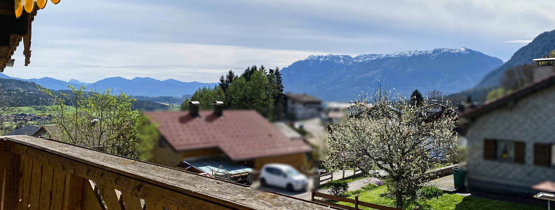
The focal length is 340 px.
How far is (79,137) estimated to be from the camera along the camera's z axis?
16250 mm

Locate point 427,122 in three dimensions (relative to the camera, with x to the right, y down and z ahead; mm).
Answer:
(5407, 631, 12148)

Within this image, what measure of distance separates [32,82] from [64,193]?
25.8 metres

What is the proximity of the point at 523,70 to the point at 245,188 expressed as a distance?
0.91m

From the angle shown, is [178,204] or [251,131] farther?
[178,204]

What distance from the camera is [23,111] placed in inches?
785

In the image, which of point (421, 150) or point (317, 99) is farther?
point (421, 150)

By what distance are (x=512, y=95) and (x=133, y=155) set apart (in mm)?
17985

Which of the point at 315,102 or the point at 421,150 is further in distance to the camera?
the point at 421,150

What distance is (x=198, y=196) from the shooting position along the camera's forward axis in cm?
123

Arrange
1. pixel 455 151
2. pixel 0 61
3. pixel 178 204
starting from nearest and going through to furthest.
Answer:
pixel 178 204, pixel 0 61, pixel 455 151

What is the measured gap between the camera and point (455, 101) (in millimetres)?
499

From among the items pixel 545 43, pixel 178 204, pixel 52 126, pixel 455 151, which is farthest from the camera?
pixel 52 126

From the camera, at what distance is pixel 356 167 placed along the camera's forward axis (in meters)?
14.5

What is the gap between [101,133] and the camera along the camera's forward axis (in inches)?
626

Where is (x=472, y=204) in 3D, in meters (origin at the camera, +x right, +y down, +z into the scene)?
(6.89, 3.54, 11.90)

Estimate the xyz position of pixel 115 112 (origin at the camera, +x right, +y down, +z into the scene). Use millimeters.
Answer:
(-7804, 355, 16219)

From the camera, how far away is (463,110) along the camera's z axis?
418mm

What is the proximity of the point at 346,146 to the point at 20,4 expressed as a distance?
10950mm

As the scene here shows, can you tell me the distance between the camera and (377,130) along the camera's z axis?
11859 millimetres

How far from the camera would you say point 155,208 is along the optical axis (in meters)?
1.54

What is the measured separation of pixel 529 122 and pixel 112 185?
1.86m

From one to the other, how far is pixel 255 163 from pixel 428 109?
501 inches
